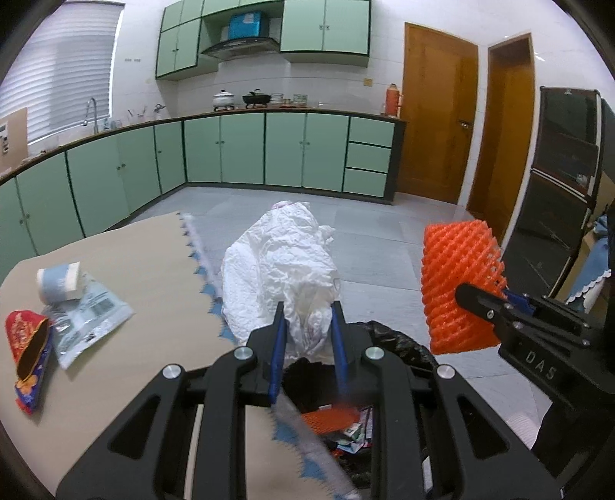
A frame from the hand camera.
depth of the spot at pixel (153,374)
0.15m

In this picture, how far from the camera is the spot at pixel (375,219)?
1.75m

Depth reading at the spot at pixel (138,375)?
0.15m

Check which of the spot at pixel (425,107) and the spot at pixel (281,403) is farther from the camera.
The spot at pixel (425,107)

Estimate the distance that separates the spot at pixel (274,54) and the spot at pixel (138,375).
2.88m

Can you tell if the spot at pixel (274,54) is more than 1m away from the camera?
Yes

